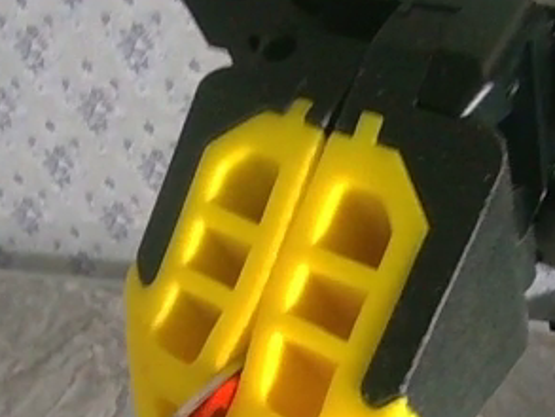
Q: Checking: how far is the point at 440,88 from my camera right now?
Options: 22.4 centimeters | 10.3 centimeters | 4.7 centimeters | 2.2 centimeters
A: 10.3 centimeters
Q: Checking: how far is the point at 324,165 from my camera right now?
Options: 10.8 centimeters | 22.9 centimeters
A: 10.8 centimeters
Q: Checking: how far is the point at 364,313 from my camera right now?
Options: 14.7 centimeters | 10.1 centimeters
A: 10.1 centimeters
Q: Checking: how far is the point at 285,342 from my camera right now?
Options: 10.6 centimeters | 6.8 centimeters | 16.5 centimeters
A: 10.6 centimeters
